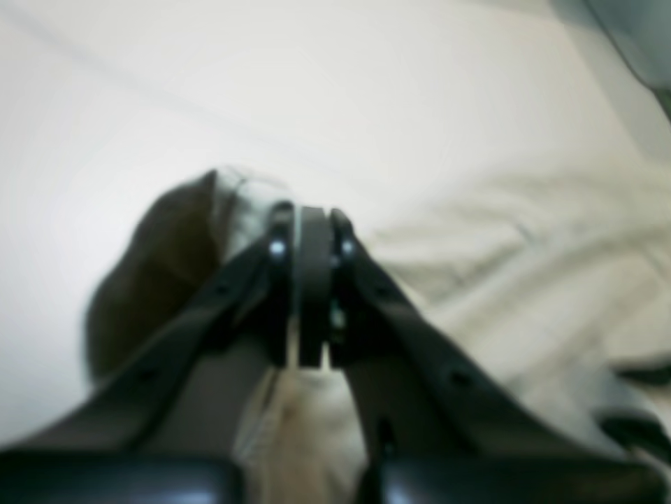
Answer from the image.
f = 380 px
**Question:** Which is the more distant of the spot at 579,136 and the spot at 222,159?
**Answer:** the spot at 579,136

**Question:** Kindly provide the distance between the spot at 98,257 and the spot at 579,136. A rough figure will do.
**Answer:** 50 cm

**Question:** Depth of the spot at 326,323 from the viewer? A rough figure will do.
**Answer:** 10 cm

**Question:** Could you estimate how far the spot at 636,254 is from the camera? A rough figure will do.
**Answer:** 40 cm

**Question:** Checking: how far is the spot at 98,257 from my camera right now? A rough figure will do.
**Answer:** 23 cm

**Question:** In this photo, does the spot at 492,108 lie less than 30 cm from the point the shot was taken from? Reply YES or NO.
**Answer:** NO

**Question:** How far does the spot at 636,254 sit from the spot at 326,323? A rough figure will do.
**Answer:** 42 cm

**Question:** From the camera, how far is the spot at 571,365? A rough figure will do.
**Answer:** 32 cm

